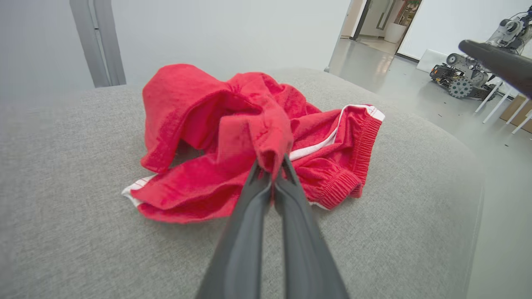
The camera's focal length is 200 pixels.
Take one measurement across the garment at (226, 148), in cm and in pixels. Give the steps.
True span ≈ 21.4 cm
Endpoints: (145, 139), (368, 164)
Span in the image = √((368 − 145)² + (164 − 139)²) = 224 px
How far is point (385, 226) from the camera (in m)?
0.194
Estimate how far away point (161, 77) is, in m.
0.155
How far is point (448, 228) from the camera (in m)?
0.218
